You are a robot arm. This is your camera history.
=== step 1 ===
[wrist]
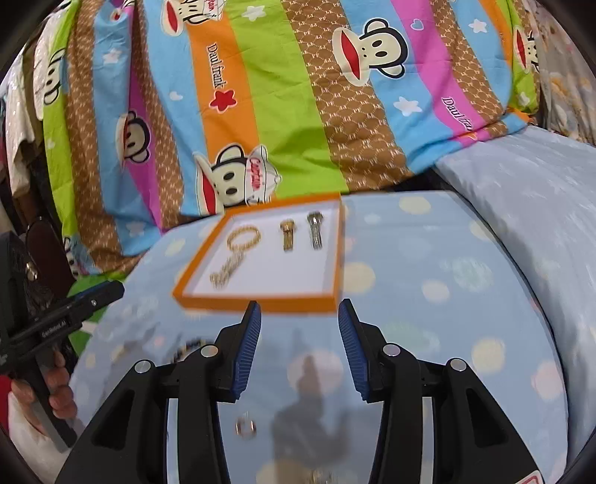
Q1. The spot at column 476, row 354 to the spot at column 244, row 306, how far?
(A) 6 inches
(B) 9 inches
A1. B

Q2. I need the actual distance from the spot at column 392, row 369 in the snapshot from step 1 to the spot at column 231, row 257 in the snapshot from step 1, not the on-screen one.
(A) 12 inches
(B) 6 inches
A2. A

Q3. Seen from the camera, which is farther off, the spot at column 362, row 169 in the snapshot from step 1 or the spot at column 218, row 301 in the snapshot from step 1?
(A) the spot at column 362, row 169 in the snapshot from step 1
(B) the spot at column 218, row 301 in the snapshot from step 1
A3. A

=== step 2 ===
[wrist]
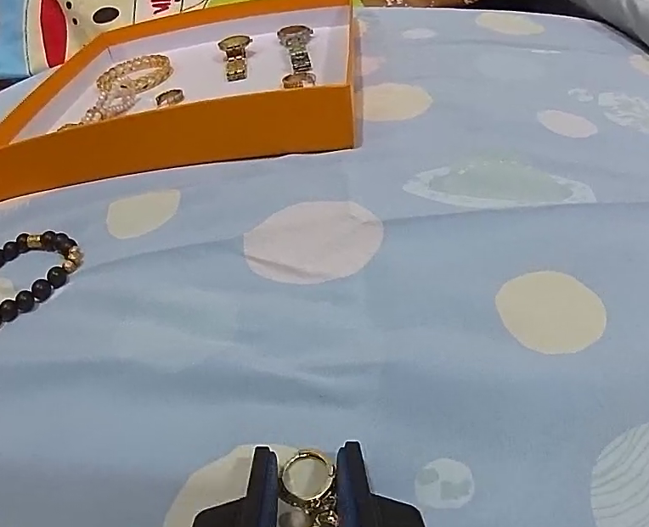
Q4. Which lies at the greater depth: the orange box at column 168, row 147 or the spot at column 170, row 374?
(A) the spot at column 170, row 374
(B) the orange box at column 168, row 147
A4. B

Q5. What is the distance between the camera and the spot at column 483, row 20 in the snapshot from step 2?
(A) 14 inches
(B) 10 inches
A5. A

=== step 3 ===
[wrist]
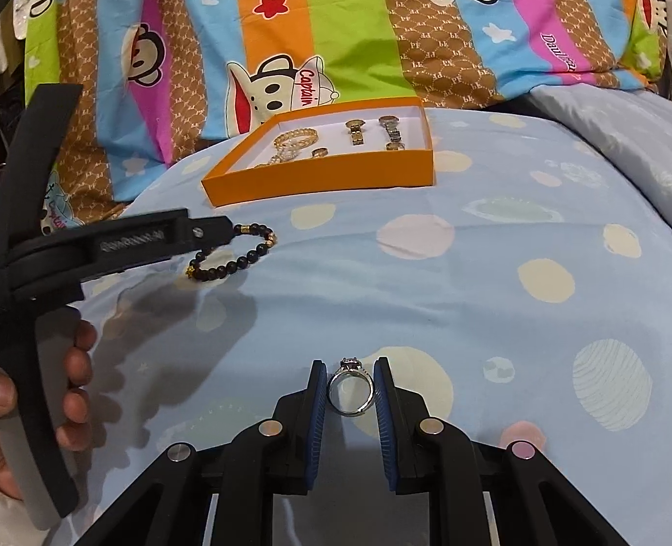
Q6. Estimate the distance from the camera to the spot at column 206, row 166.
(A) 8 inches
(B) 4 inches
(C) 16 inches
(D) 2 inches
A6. C

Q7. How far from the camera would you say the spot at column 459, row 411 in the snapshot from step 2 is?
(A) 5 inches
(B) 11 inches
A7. A

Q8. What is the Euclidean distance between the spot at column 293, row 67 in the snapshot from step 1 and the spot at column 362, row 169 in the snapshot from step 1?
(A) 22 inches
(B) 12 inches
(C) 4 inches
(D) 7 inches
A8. B

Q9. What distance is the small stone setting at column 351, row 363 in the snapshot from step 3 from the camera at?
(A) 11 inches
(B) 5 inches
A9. B

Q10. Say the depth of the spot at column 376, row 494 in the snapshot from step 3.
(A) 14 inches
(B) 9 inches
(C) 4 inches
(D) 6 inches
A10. C

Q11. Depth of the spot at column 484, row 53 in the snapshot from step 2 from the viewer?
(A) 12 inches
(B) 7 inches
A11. A

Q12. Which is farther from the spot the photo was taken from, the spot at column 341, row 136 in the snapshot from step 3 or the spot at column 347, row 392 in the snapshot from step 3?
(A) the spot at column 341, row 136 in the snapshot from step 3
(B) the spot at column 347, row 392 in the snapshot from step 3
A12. A

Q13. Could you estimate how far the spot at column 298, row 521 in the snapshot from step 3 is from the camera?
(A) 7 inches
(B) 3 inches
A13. B

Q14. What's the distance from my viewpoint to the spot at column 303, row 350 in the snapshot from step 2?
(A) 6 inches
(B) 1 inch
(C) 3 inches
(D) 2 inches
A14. A

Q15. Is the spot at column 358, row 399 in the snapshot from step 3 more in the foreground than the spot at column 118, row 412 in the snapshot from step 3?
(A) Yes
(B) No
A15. A

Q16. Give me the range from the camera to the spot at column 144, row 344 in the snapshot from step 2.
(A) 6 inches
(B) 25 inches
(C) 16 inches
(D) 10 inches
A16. A

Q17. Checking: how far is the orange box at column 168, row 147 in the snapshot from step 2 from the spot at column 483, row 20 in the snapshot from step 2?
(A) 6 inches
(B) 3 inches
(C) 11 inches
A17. C

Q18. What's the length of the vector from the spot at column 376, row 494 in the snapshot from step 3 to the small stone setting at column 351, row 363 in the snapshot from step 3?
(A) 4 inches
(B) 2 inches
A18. B

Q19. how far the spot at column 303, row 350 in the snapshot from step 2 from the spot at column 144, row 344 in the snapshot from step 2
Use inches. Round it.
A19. 2 inches.

